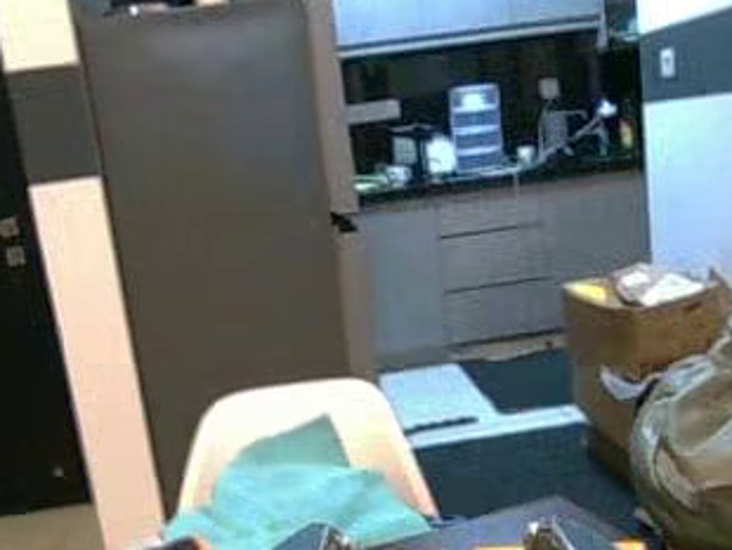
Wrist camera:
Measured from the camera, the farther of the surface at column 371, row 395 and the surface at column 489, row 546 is the surface at column 371, row 395.
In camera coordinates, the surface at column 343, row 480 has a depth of 110.3 centimeters.
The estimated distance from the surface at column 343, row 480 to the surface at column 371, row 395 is 14.6 centimeters.
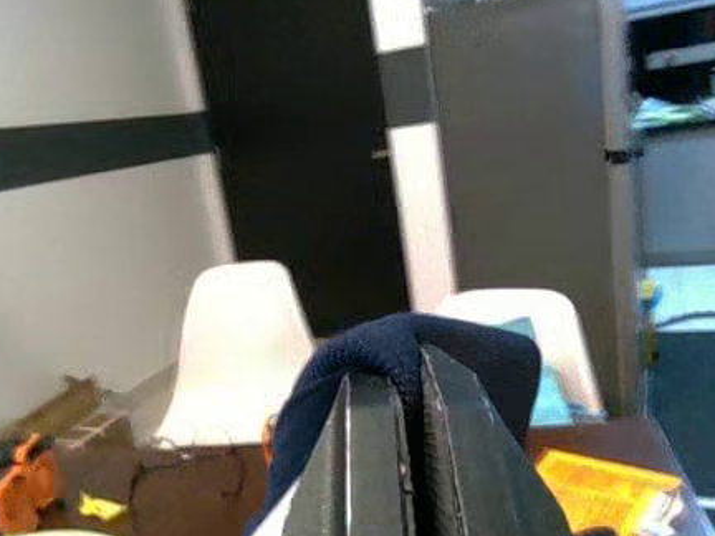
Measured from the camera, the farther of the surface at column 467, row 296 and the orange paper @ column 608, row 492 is the surface at column 467, row 296.
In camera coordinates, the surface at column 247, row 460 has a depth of 81.5 centimeters.
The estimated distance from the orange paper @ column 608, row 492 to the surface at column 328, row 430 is 61.6 centimeters.
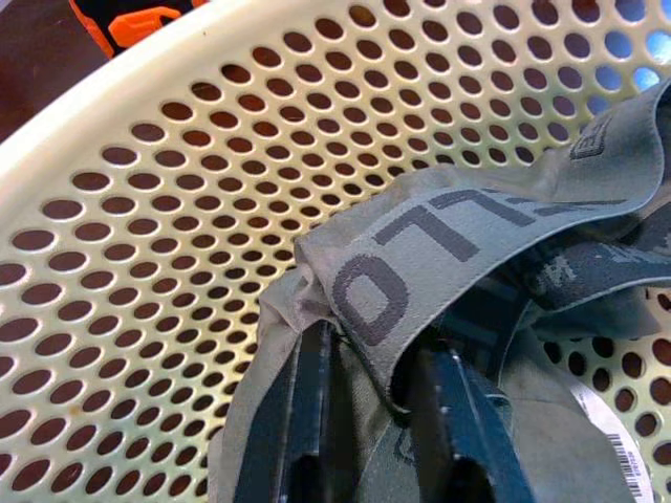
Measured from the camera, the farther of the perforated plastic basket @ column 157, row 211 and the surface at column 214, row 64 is the perforated plastic basket @ column 157, row 211.
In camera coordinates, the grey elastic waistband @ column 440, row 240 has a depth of 9.7 centimeters.
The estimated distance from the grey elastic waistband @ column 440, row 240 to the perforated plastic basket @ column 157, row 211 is 10.5 centimeters.
